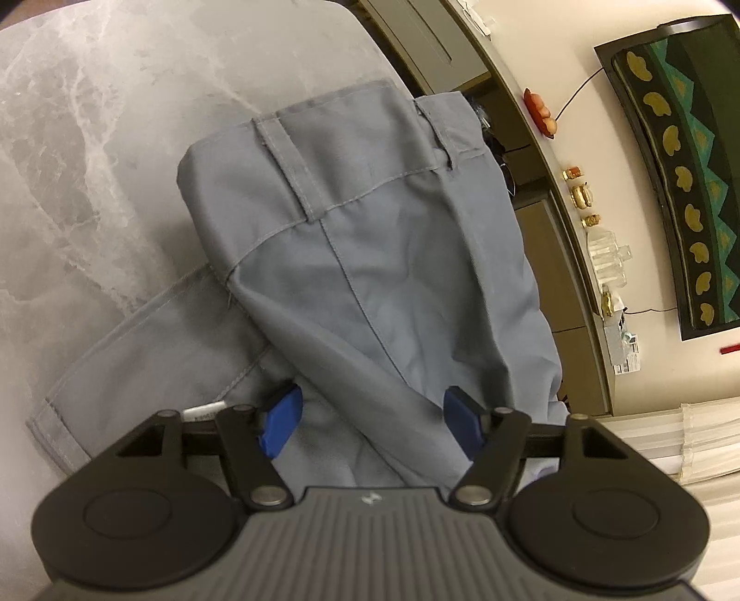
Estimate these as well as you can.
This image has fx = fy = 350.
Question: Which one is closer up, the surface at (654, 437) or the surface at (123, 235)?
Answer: The surface at (123, 235)

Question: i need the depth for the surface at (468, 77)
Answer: 1.02 meters

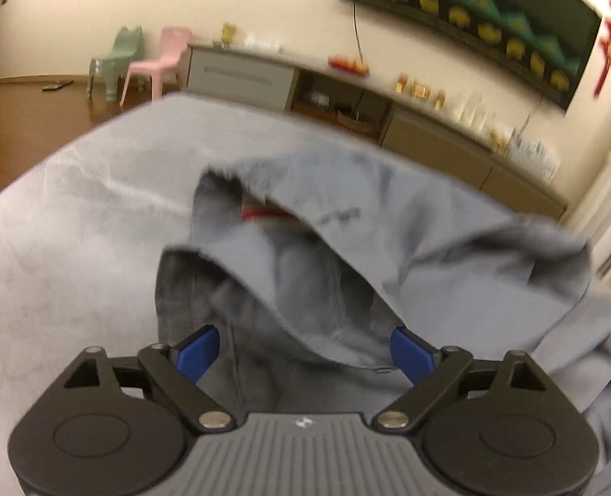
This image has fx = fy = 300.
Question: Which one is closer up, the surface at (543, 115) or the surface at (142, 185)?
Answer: The surface at (142, 185)

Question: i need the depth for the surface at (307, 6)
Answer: 1.31 meters

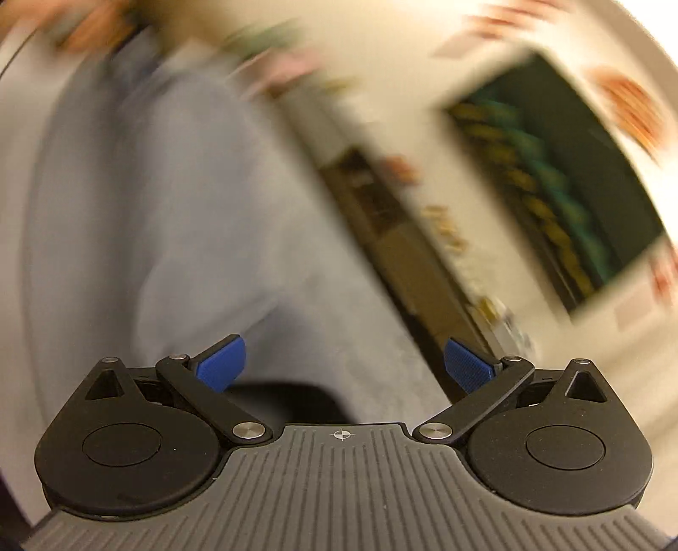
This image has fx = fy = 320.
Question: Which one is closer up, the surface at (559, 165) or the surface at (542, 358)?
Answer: The surface at (559, 165)

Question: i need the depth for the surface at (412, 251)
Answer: 1.58 meters

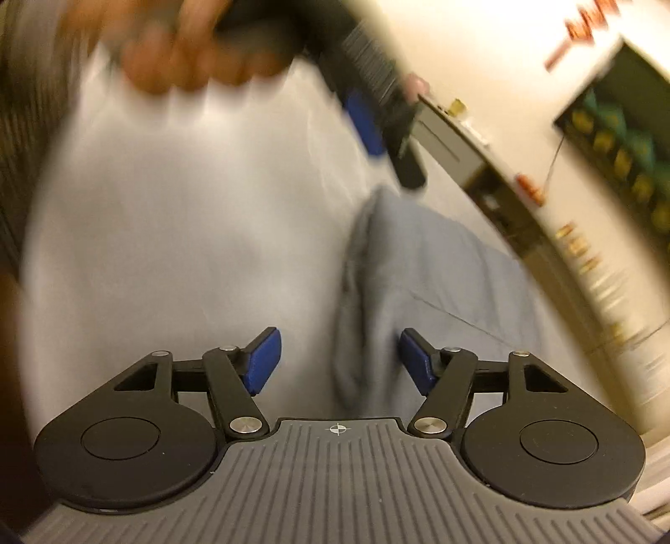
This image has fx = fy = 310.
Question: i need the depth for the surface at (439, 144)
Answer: 1.57 meters

